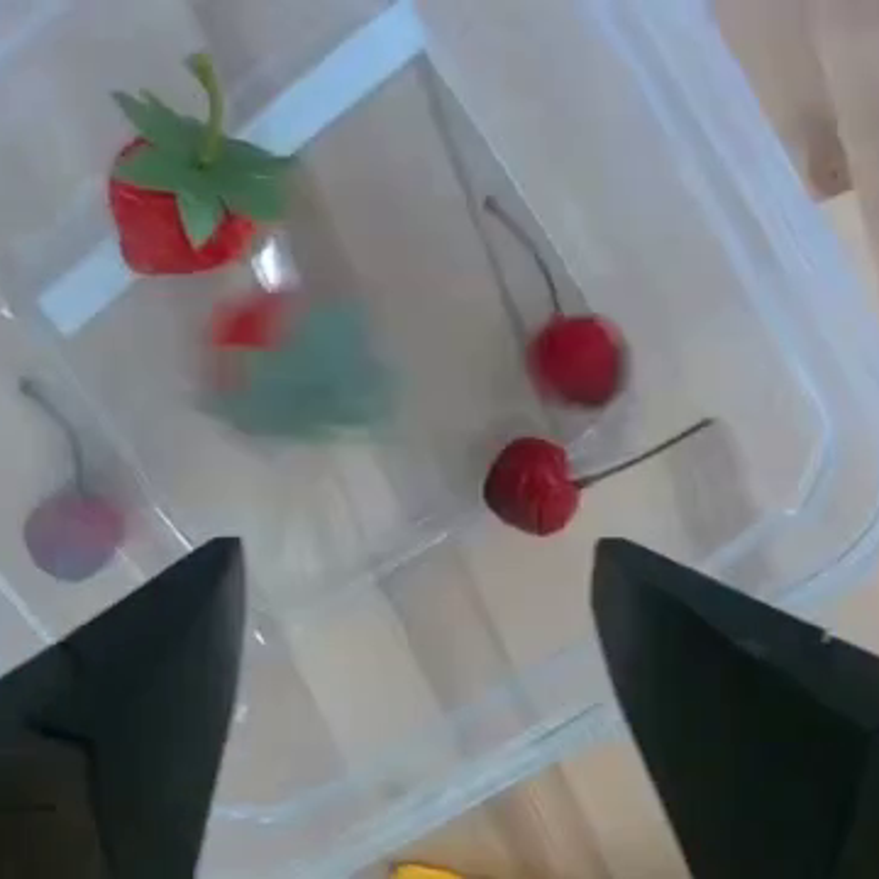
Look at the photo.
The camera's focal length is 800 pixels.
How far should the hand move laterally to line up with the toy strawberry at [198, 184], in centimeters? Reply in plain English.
To be in line with the toy strawberry at [198, 184], the fingertips should slide 4.5 cm left.
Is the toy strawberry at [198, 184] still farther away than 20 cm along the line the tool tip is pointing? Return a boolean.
false
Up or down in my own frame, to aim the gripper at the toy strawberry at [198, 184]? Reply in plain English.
In the end effector's frame, pointing straight at the toy strawberry at [198, 184] requires the gripper to move up.
